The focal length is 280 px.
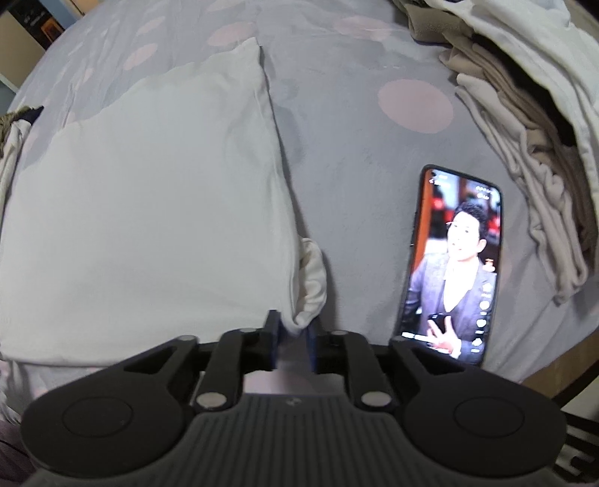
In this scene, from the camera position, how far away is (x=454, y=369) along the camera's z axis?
2.81 inches

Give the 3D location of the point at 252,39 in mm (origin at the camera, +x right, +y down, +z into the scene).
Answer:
(-61, -275, 285)

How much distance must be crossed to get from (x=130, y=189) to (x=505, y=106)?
0.360m

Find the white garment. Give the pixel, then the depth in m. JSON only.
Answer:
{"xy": [149, 210], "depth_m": 0.231}

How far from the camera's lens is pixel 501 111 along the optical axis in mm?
169

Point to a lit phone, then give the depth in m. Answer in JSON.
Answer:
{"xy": [452, 262], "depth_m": 0.181}

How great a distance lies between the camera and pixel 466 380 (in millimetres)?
61

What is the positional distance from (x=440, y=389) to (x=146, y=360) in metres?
0.088

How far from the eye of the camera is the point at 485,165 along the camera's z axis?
0.643 ft

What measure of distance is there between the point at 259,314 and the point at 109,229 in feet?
0.610

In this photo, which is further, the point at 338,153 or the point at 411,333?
the point at 338,153

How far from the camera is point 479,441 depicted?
0.132ft

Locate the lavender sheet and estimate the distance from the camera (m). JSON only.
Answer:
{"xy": [374, 150], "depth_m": 0.214}

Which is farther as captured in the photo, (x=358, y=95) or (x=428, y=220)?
(x=358, y=95)

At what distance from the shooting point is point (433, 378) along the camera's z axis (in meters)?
0.065

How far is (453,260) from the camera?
18.2 cm

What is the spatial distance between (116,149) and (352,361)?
33.5cm

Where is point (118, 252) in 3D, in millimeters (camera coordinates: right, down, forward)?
(-170, 1, 225)

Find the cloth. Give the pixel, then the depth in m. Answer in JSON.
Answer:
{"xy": [311, 284], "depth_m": 0.164}

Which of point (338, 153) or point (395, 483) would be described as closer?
point (395, 483)

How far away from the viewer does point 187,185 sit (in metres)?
0.231
